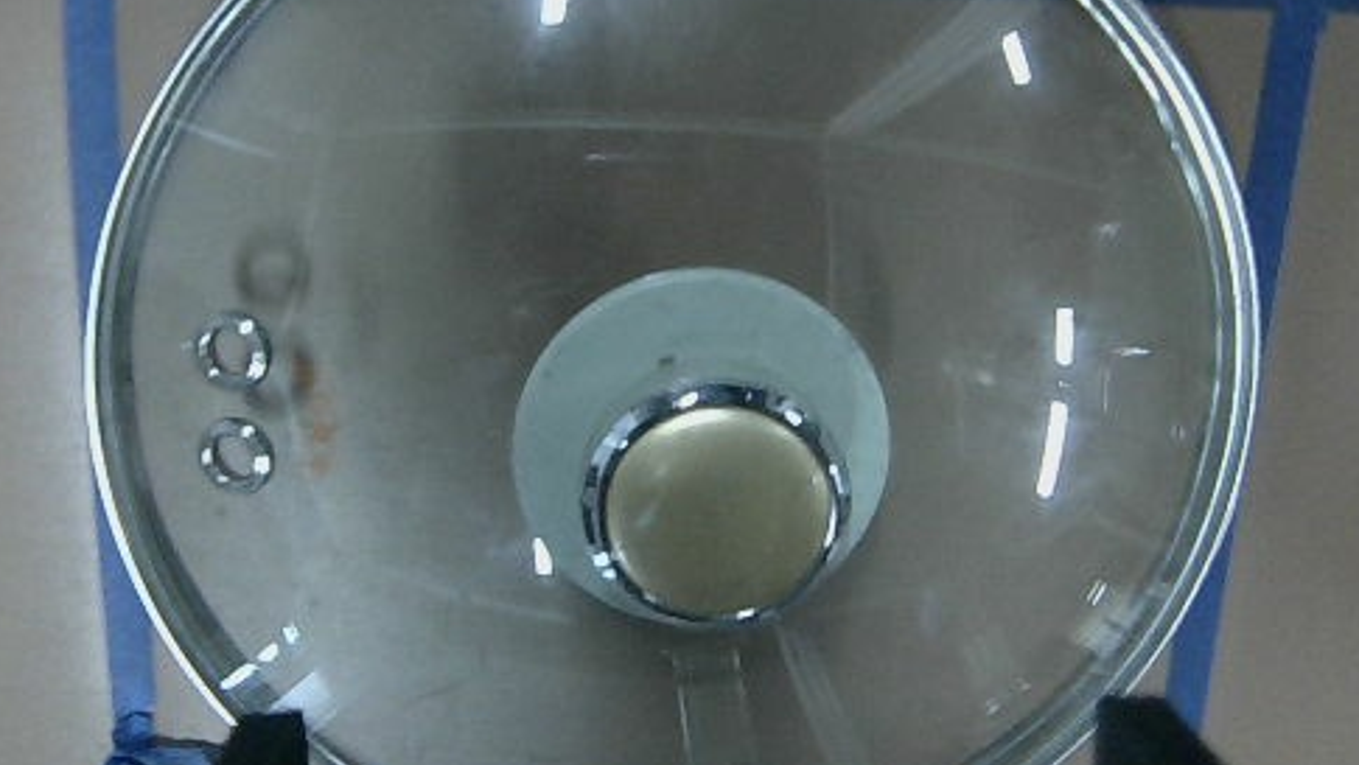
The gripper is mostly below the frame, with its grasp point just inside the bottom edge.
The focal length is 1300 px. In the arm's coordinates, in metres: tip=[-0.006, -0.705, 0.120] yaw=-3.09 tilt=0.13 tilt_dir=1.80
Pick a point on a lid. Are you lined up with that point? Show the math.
Lid: at (673, 304)
Going straight down, the gripper lands at: (659, 551)
Error right in the picture ~ 0.004 m
Error up in the picture ~ 0.035 m
Picture right, in the arm's axes = (cos(yaw), sin(yaw)) = (cos(-3.09), sin(-3.09)) = (-0.999, -0.052)
Picture up, in the arm's axes = (-sin(yaw), cos(yaw)) = (0.052, -0.999)
Move = error right * picture right + error up * picture up = 0.004 * (-0.999, -0.052) + 0.035 * (0.052, -0.999) = (-0.002, -0.035) m
New position = tip + move = (-0.006, -0.705) + (-0.002, -0.035) = (-0.008, -0.740) m
Distance to move = sqrt((-0.002)**2 + (-0.035)**2) = 0.035 m
Lined up (within 0.02 m)? 0.035 >= 0.02, so no
